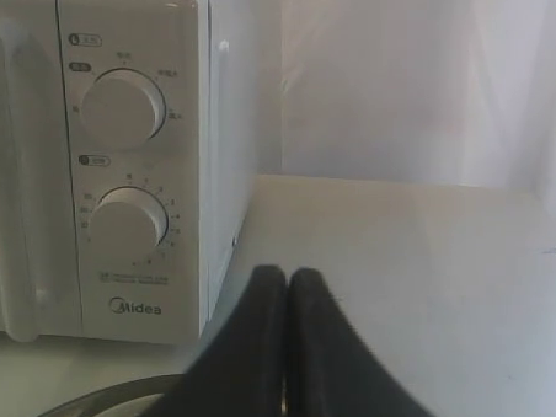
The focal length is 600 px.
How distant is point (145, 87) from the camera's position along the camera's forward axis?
30.3 cm

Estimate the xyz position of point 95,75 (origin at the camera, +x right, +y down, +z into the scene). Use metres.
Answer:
(-0.093, -0.068, 0.307)

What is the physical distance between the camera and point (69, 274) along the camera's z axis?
368 mm

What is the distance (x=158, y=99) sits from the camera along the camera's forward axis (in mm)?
308

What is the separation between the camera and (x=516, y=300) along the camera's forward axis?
452mm

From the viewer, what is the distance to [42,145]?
1.078ft

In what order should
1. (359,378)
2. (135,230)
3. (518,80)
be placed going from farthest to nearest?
(518,80)
(135,230)
(359,378)

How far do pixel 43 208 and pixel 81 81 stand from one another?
8.1 cm

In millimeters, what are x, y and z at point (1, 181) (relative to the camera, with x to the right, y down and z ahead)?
(-150, -15, 334)

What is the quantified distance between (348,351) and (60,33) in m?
0.265

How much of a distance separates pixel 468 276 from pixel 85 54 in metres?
0.333

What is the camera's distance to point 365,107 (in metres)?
0.645

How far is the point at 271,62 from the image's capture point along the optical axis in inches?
24.93

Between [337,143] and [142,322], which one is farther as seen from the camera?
[337,143]

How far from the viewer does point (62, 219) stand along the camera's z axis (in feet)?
1.149

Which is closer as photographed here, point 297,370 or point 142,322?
point 297,370

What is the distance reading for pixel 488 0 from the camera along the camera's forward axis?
579 mm

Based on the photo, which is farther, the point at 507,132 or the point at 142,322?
the point at 507,132

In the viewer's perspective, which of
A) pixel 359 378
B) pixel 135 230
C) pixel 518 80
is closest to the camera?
pixel 359 378

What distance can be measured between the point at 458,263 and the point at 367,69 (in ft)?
0.768

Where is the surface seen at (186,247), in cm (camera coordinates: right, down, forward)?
(-5.3, 2.2, 35.4)

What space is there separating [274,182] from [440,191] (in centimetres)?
17.7

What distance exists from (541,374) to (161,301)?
0.768 feet
